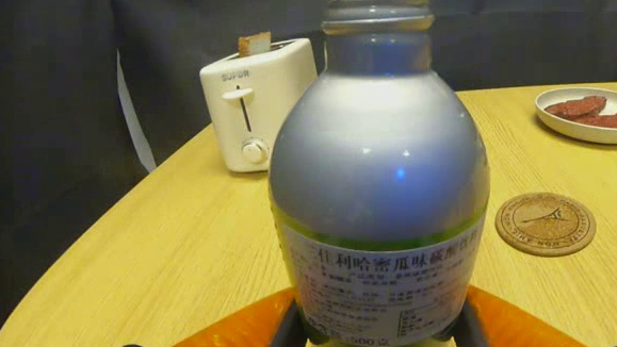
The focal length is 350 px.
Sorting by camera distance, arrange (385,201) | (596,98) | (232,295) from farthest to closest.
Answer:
(596,98), (232,295), (385,201)

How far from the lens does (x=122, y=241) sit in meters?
0.356

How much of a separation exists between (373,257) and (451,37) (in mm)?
717

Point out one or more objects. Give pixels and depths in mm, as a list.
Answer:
- bench (169, 258): 313 mm
- white toaster (256, 103): 407 mm
- bottle (378, 181): 75 mm
- round cork-brown coaster (544, 224): 241 mm
- shallow white plate (597, 114): 393 mm

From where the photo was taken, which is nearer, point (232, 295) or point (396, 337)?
point (396, 337)

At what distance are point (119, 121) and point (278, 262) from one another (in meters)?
0.735

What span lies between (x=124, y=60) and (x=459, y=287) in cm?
96.7

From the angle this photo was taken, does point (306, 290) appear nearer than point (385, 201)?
No

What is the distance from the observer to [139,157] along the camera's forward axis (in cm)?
89.1

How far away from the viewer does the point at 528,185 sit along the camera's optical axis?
0.298 meters

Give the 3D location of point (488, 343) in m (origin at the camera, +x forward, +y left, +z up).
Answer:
(0.089, -0.054, -0.065)

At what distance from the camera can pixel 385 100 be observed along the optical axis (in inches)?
3.07

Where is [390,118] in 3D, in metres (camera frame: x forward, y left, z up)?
(0.077, -0.018, 0.014)

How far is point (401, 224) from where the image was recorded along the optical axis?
0.077 m

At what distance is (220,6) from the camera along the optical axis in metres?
0.696

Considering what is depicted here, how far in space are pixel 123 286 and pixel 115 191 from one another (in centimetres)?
61.4

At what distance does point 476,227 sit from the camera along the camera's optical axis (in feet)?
0.285

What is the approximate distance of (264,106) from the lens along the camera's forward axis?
0.411m
